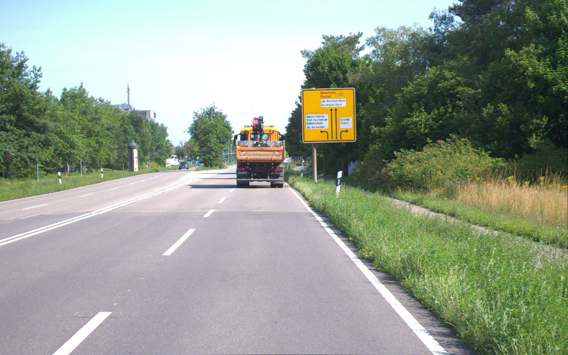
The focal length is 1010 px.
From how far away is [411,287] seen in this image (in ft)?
39.5

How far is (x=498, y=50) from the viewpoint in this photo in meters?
53.0

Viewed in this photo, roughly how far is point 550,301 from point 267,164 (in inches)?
1744

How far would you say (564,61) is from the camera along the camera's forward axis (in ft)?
144

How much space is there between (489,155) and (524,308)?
1447 inches

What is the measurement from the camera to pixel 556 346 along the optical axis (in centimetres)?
712

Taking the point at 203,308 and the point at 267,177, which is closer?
the point at 203,308

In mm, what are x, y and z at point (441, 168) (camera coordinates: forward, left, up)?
(40294, -6329, 224)

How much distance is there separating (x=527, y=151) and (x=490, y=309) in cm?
3791

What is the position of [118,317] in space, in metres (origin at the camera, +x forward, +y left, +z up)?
(9.85, 1.59, -1.39)

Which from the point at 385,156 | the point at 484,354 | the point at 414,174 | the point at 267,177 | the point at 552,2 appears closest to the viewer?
the point at 484,354

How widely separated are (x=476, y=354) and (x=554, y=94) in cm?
3780

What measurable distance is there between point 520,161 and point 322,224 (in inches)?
828

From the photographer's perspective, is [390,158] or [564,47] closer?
[564,47]

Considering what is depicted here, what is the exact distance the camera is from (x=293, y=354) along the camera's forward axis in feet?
26.4

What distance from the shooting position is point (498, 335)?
733 centimetres

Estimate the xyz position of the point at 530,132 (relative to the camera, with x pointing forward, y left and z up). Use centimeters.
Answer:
(4558, -1116, 187)

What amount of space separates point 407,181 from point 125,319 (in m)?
34.2

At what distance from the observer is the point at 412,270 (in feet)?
40.8

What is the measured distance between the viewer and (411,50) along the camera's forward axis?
2824 inches

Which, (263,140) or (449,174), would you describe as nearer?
(449,174)

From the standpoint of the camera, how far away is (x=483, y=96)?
49.3 metres

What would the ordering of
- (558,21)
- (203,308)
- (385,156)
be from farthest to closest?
1. (385,156)
2. (558,21)
3. (203,308)
